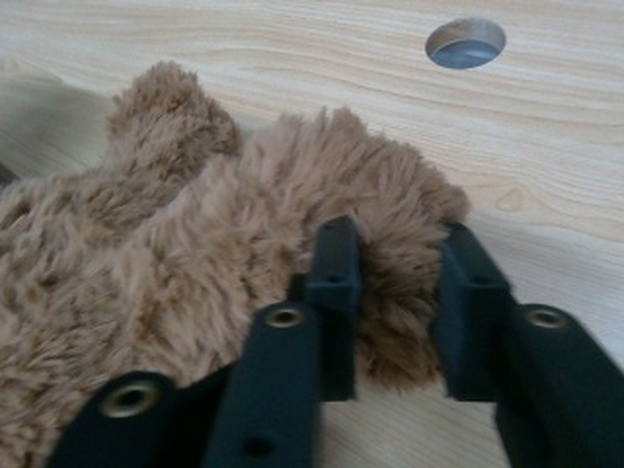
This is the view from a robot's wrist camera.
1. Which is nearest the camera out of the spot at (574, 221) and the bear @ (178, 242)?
Closer: the bear @ (178, 242)
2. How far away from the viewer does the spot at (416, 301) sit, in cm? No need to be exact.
11 cm from the camera.
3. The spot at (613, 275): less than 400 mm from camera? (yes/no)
Yes.
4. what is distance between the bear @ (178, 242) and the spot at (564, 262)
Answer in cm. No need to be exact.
~16 cm
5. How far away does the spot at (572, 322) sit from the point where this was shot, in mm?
The depth is 70 mm.
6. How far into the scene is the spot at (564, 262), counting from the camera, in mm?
About 177 mm.
